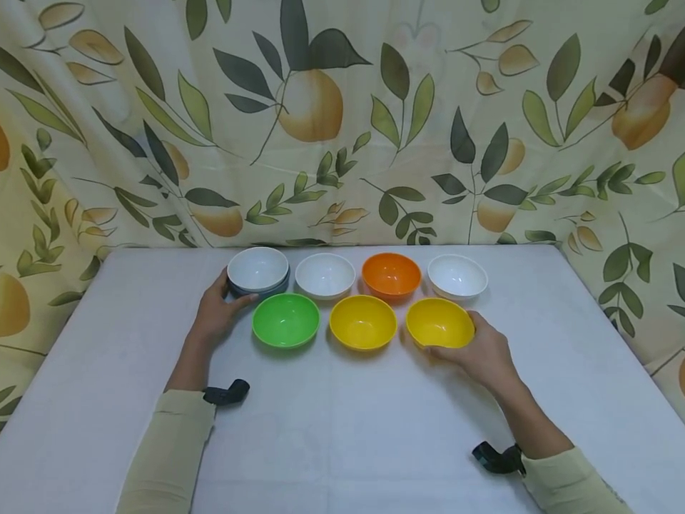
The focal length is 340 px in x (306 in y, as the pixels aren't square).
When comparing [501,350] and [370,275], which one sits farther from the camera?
[370,275]

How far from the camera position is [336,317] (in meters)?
0.577

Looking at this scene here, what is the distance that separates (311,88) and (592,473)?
63.1cm

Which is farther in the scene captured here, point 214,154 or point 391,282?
point 391,282

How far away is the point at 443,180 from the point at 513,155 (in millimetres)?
126

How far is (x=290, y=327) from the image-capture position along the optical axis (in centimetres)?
58.4

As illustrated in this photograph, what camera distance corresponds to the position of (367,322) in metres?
0.587

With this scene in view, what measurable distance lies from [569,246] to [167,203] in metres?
0.835

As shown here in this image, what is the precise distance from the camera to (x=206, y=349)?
53.9 centimetres

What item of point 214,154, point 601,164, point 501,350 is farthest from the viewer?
point 601,164

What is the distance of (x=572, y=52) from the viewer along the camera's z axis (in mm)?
476

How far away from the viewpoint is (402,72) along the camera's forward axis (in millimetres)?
476

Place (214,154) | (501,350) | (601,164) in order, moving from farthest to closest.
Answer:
(601,164) > (214,154) > (501,350)

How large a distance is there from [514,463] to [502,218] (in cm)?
49.8

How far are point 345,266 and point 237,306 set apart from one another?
0.726 ft

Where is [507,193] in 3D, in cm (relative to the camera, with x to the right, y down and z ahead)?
(32.4, -13.8, 67.4)

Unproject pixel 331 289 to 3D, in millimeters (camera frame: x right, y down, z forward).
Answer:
(-20, 68, 642)

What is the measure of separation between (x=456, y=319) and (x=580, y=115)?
40.6 cm

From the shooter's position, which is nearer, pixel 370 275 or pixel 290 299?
pixel 290 299

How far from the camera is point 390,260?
2.211 feet

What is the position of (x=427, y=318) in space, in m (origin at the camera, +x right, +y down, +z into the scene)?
(0.150, 0.120, 0.603)

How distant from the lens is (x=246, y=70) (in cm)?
44.5

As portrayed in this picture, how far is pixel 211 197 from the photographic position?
617 mm
